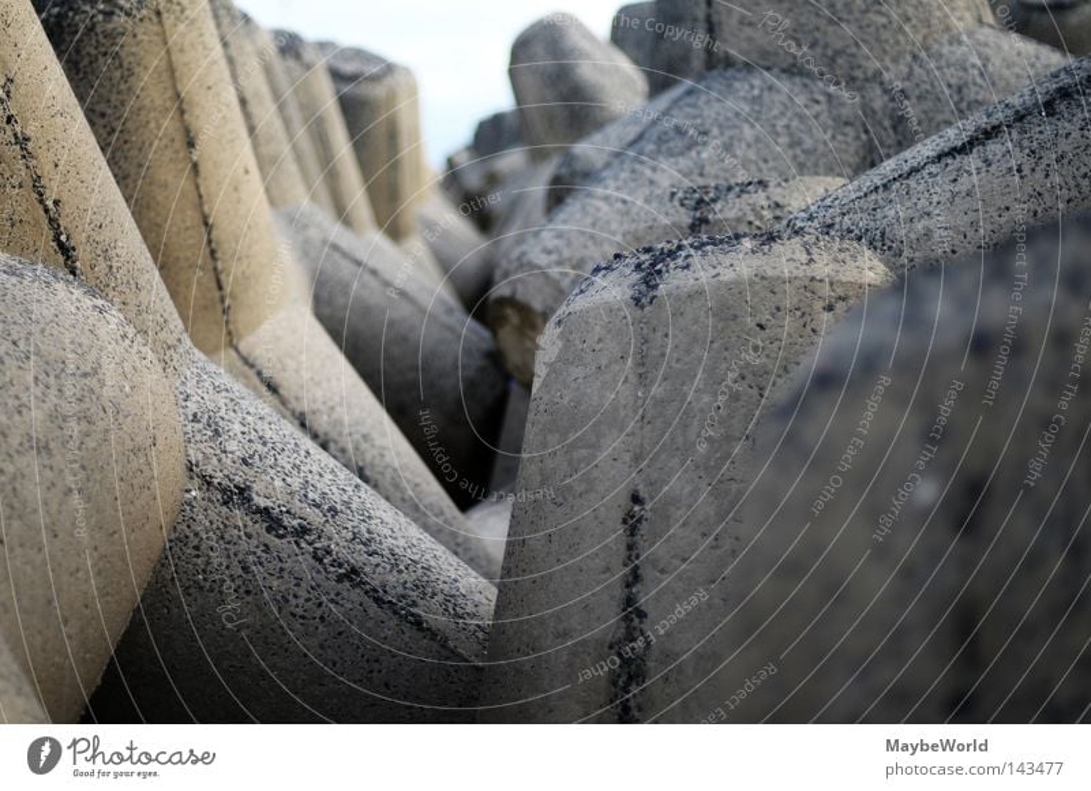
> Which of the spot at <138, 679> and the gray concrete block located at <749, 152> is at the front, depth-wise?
The spot at <138, 679> is nearer the lens.
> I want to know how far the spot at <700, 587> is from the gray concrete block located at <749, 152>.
Just about 1.79 m.
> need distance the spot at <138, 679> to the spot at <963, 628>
approx 1.57 m
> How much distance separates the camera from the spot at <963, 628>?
The spot at <963, 628> sits about 2.90 m away.
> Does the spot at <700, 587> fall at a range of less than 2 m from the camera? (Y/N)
N
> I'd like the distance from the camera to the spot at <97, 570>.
3.25 m or so.
